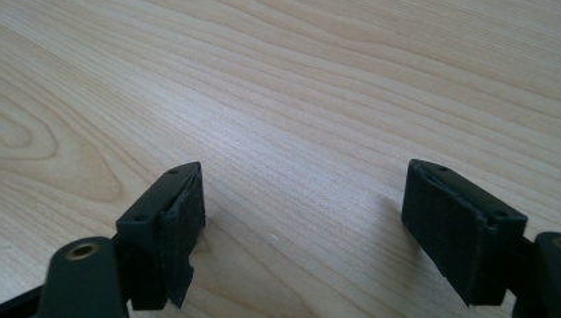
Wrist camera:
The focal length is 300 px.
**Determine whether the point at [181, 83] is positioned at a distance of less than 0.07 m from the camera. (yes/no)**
No

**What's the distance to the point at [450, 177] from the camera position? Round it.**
The camera is 0.08 m from the point at [450, 177].

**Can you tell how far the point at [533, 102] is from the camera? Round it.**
0.13 m.

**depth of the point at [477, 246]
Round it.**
Its depth is about 0.06 m.

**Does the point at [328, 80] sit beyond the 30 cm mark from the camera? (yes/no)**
No

